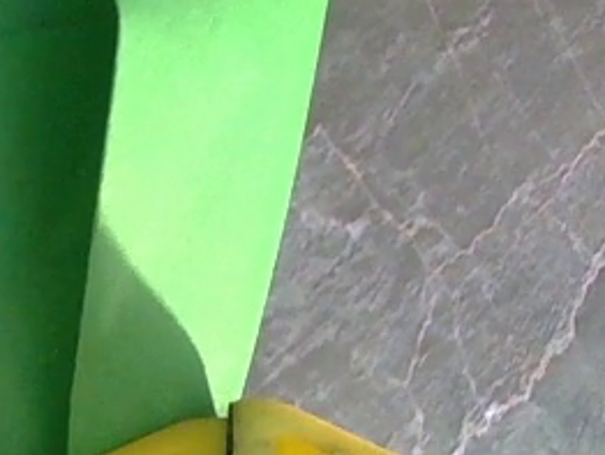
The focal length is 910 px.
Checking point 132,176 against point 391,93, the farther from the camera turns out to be point 391,93.
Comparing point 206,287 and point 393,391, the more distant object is point 393,391.
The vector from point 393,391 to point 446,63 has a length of 4.2 cm.
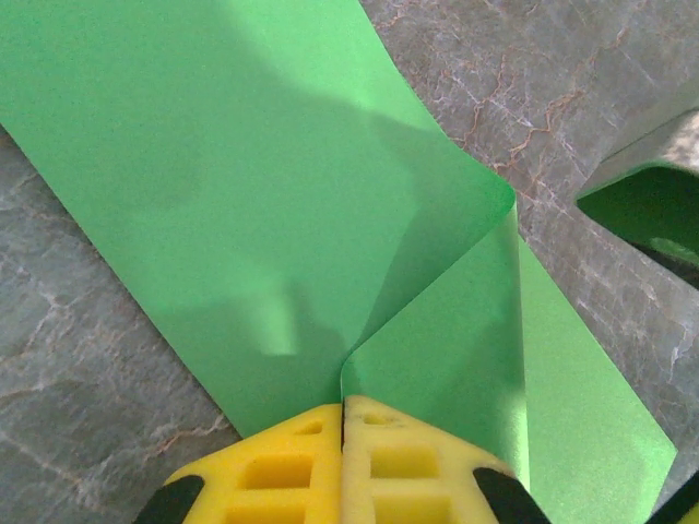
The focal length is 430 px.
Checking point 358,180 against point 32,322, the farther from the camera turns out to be point 358,180.
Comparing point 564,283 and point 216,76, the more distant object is point 564,283.
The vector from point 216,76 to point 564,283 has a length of 11.7 cm.
